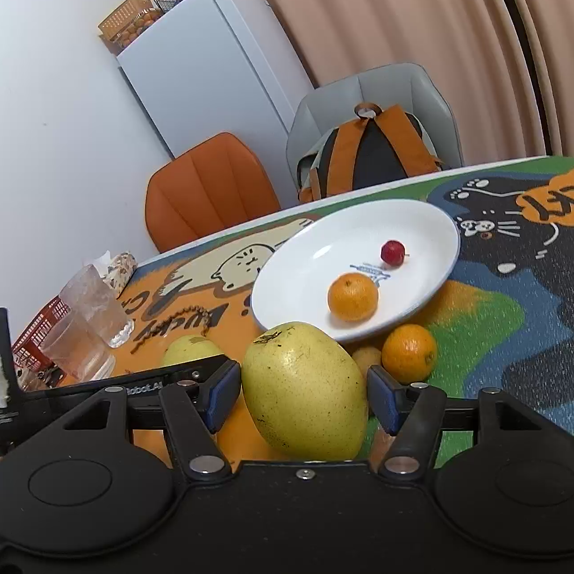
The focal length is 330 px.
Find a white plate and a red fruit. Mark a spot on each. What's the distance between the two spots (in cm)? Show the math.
White plate: at (343, 242), depth ≈ 37.7 cm
Red fruit: at (393, 254), depth ≈ 30.9 cm
Offset in the image plane ≈ 4.5 cm
Depth offset = 37.7 - 30.9 = 6.8 cm
Total distance = √(offset in the image plane² + depth offset²) = √(4.5² + 6.8²) = 8.2 cm
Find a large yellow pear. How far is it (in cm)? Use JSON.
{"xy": [304, 387], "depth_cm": 12.0}
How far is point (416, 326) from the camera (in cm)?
21.6
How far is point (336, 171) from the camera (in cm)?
73.4
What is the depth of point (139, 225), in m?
1.072
